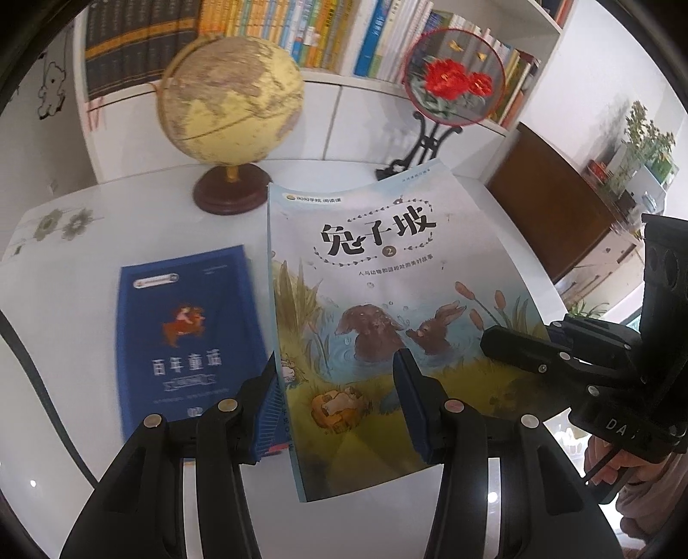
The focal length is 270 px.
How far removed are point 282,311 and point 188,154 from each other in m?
0.283

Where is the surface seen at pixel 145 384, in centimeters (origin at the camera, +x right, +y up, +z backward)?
(-18.4, -9.3, -18.6)

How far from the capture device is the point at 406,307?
0.508 ft

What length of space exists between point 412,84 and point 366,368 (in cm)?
46.1

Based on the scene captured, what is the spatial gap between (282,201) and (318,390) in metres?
0.147

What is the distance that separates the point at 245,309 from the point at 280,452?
14.9 centimetres

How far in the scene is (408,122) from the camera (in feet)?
1.561

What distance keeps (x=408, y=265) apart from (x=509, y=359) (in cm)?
8.8

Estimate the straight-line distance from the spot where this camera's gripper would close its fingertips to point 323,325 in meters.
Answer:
0.019

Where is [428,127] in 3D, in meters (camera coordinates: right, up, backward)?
(0.172, 0.313, -0.433)

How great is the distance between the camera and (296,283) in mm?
150

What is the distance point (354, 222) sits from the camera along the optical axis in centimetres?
19.2

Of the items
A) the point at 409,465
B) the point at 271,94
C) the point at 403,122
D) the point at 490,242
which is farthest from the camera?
the point at 403,122

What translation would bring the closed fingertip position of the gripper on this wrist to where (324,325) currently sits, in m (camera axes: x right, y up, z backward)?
(-0.009, 0.014, -0.010)

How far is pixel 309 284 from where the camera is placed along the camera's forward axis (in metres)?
0.153

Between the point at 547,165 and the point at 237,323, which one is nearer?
the point at 237,323

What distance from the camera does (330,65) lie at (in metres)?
0.368

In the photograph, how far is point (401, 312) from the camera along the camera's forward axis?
0.502ft

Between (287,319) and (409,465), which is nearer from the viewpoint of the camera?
(409,465)

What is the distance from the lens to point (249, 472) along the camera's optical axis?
0.197 metres

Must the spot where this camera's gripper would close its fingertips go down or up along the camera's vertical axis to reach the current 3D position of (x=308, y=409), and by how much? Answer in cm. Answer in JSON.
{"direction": "down", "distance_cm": 2.1}

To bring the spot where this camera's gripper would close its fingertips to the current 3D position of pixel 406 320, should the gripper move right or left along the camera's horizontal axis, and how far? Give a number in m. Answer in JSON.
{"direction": "right", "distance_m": 0.038}

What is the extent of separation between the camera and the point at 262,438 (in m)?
0.073

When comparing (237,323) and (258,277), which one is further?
(258,277)

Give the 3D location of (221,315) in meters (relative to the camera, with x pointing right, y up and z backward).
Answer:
(-0.121, -0.030, -0.248)

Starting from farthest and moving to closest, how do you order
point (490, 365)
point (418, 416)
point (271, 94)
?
point (271, 94), point (490, 365), point (418, 416)
